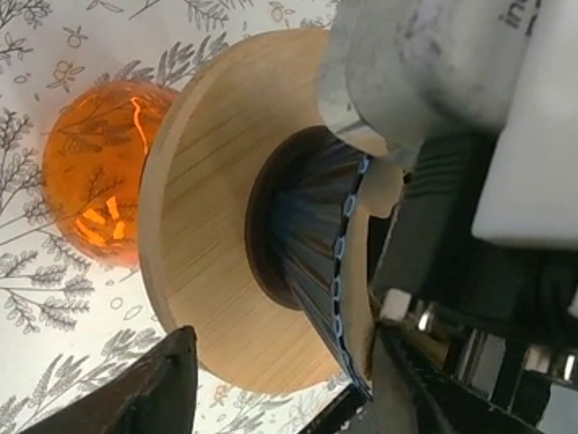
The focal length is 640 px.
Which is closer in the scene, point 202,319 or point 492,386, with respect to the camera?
point 492,386

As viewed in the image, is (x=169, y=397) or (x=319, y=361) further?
(x=319, y=361)

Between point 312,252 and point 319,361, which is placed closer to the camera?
point 312,252

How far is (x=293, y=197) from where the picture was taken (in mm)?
182

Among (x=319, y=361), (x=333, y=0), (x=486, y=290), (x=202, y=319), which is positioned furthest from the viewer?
(x=333, y=0)

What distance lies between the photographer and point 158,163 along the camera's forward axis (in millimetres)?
172

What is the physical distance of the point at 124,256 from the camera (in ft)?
1.01

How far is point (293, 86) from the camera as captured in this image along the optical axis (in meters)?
0.19

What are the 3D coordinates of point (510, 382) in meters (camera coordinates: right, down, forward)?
(0.038, 0.028, 0.107)

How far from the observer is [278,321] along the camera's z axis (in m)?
0.20

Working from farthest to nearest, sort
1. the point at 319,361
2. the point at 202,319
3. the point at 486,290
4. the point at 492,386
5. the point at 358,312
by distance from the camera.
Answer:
the point at 319,361, the point at 202,319, the point at 358,312, the point at 492,386, the point at 486,290

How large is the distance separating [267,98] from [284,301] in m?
0.06

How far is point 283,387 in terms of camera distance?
0.692 ft

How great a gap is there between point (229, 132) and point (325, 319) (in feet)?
0.20

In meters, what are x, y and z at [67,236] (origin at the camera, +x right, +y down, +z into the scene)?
(-0.104, 0.009, 0.299)

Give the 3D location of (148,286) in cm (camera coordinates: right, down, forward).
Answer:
(-4.0, 2.0, 18.2)

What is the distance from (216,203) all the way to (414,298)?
126 millimetres

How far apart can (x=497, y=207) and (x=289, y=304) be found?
15.3 centimetres

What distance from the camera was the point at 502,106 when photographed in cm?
5.7

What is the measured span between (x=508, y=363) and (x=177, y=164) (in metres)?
0.10

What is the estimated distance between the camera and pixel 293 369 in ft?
0.70

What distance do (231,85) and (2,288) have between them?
169mm

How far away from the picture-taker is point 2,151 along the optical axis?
277 mm
